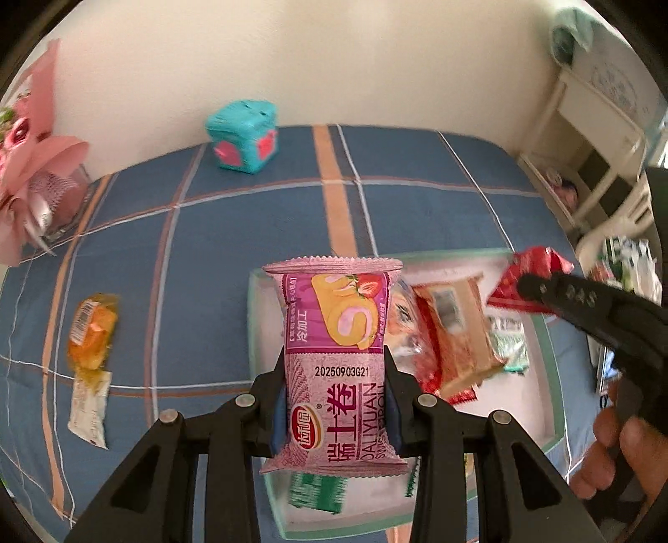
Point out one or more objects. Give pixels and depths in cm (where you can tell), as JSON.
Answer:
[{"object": "pink Swiss-roll snack packet", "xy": [336, 364], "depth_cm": 8.8}, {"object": "white wrapper", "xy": [88, 409]}, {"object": "teal box", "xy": [242, 140], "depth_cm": 26.5}, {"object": "pink bouquet", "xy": [29, 167]}, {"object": "blue plaid cloth", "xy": [251, 234], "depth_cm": 27.1}, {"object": "orange snack", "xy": [92, 330]}]

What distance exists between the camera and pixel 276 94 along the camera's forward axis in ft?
1.046

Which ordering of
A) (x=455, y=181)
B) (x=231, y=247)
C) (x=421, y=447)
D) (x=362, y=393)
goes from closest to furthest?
(x=421, y=447), (x=362, y=393), (x=231, y=247), (x=455, y=181)

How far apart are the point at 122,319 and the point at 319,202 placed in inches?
10.70

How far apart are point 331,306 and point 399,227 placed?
22.1 cm

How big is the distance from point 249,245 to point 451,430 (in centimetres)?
25.4

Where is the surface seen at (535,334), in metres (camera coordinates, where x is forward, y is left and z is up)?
(0.224, -0.231, -0.054)

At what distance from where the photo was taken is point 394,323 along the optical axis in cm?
18.3

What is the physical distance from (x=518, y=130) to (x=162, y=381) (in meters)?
0.776

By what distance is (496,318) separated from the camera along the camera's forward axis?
0.213m

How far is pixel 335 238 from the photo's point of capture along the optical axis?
275 mm

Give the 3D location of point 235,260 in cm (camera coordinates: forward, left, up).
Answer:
(25.7, 10.3, 2.9)

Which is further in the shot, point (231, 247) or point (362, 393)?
point (231, 247)

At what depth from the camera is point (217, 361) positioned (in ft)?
0.694

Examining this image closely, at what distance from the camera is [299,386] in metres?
0.087

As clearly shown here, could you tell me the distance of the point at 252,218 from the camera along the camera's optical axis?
28.1 cm

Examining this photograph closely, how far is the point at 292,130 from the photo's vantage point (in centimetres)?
37.3

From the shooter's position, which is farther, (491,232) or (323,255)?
(491,232)
